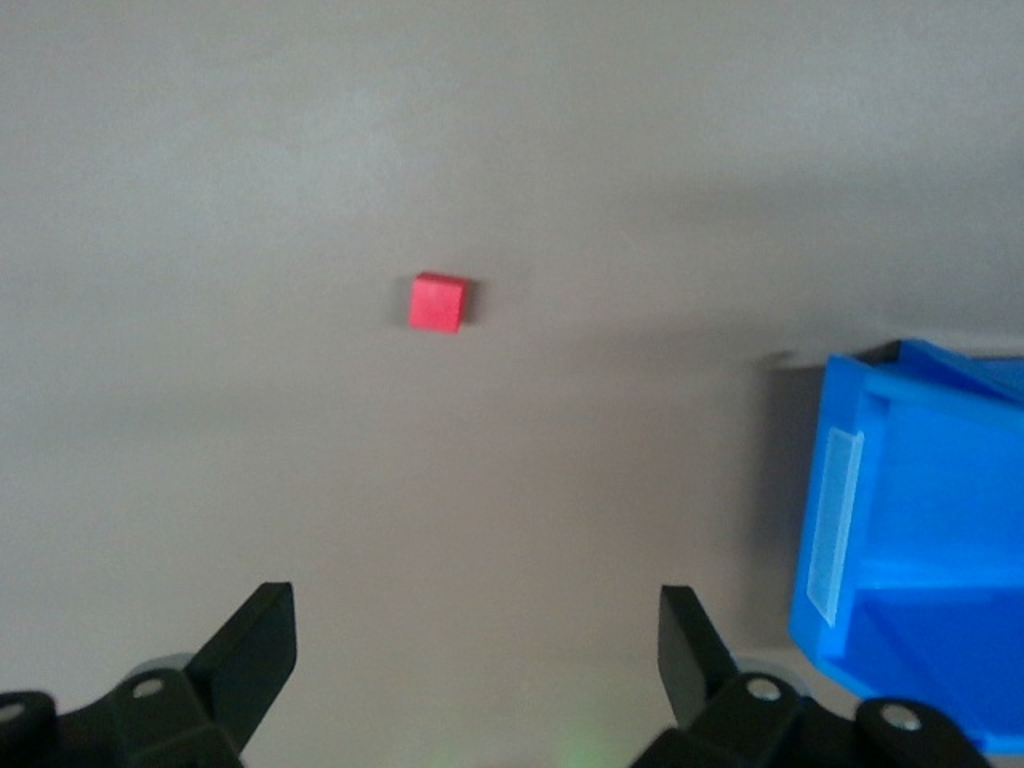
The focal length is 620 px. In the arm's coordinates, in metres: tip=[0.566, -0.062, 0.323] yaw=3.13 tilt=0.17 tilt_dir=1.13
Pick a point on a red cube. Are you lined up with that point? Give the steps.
Red cube: at (436, 303)
Going straight down, the gripper lands at: (532, 375)
Offset right in the picture ≈ -0.064 m
Offset up in the picture ≈ 0.057 m
Picture right, in the arm's axes = (cos(yaw), sin(yaw)) = (cos(3.13), sin(3.13)) = (-1.000, 0.012)
Picture up, in the arm's axes = (-sin(yaw), cos(yaw)) = (-0.012, -1.000)
Move = offset right × picture right + offset up × picture up = -0.064 × (-1.000, 0.012) + 0.057 × (-0.012, -1.000) = (0.063, -0.058) m
Goal = tip + move = (0.566, -0.062) + (0.063, -0.058) = (0.629, -0.120) m
Length of the move = √(0.063² + (-0.058)²) = 0.086 m
Lined up (within 0.02 m)? 0.086 ≥ 0.02, so no
